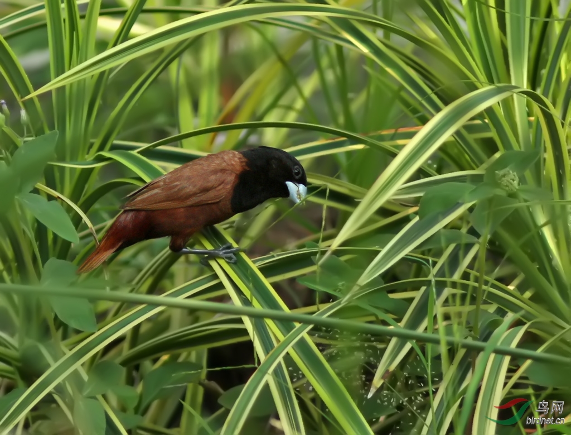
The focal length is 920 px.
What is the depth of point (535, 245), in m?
0.36
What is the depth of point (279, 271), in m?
0.38
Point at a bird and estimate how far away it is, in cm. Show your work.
Position in the image: (202, 199)
Endpoints: (77, 271), (298, 162)
Size in the image = sqrt((298 - 77)**2 + (271 - 162)**2) = 246 px
Actual size ~ 10.8 cm
Depth = focal length * actual size / size in the image = 920 * 10.8 / 246 = 40.4 cm
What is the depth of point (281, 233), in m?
0.57
